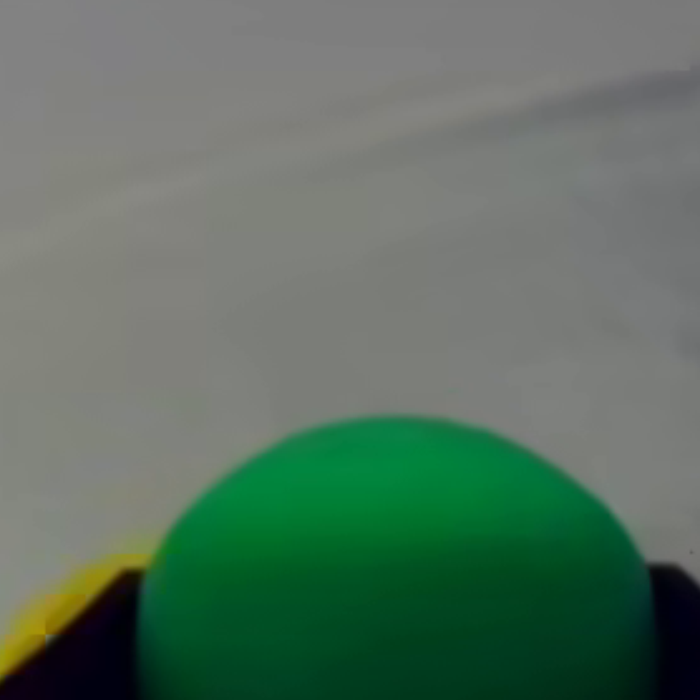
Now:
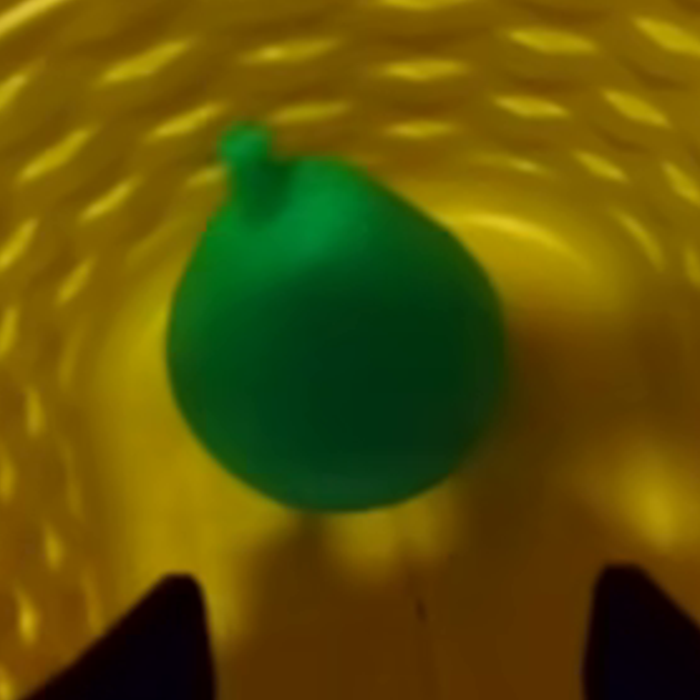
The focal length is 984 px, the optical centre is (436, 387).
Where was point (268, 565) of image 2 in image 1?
out of view
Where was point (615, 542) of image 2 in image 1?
out of view
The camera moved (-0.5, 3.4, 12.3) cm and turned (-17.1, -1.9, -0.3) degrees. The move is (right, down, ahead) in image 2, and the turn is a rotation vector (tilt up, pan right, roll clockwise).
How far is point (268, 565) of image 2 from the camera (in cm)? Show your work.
In image 1: out of view, so can't triangulate
Estimated depth ≈ 20.8 cm
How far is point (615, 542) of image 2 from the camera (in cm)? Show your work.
In image 1: out of view, so can't triangulate
Estimated depth ≈ 20.7 cm
